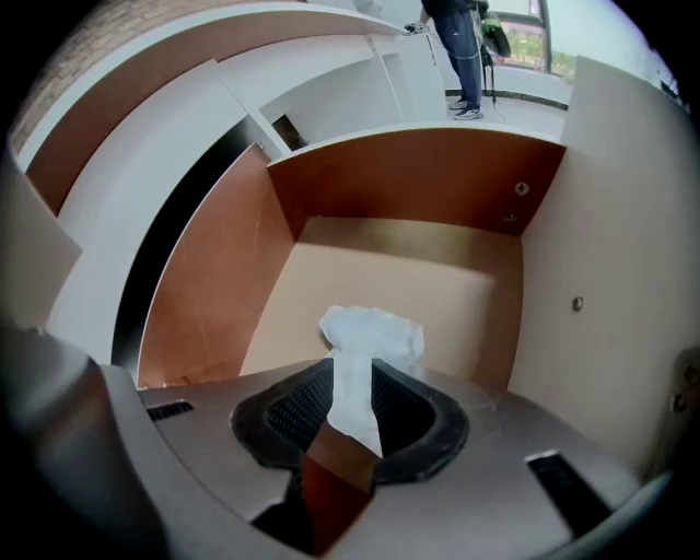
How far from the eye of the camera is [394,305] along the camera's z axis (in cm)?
15.3

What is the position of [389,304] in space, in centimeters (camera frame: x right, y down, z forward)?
(3.6, 2.4, 15.5)

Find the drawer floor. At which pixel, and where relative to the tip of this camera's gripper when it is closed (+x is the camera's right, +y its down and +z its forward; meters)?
(438, 272), offset (0.088, -0.059, 0.039)

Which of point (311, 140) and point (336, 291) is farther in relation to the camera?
point (311, 140)

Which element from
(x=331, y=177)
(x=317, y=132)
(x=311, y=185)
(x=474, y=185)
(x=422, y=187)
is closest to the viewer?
(x=474, y=185)

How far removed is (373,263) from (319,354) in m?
0.11

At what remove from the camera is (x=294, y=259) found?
8.96 inches

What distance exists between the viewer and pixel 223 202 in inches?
5.49

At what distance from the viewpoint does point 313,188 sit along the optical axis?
0.18m

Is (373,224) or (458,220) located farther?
(373,224)

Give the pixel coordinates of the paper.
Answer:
(372, 329)

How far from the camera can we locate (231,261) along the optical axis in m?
0.16

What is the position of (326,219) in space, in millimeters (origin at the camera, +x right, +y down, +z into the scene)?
(-37, -88, 232)

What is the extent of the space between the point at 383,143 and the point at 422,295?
132 mm

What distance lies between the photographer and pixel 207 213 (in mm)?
128

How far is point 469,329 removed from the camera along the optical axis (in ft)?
0.39

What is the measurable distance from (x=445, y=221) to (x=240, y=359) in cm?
30.7

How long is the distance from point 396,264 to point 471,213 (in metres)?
0.09

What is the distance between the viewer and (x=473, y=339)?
115 millimetres
